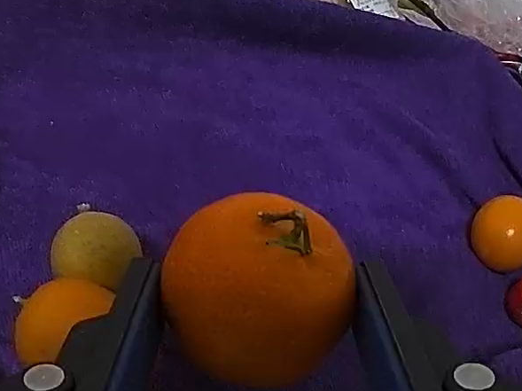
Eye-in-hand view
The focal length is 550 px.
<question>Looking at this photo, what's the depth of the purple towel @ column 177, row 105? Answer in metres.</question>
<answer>0.230</answer>
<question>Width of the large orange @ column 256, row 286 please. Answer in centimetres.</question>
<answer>4.0</answer>
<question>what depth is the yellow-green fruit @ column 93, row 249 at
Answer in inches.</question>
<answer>5.4</answer>
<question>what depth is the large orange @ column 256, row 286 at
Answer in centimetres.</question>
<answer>10.1</answer>
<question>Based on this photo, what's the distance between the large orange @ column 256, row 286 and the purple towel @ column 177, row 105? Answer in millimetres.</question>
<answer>139</answer>
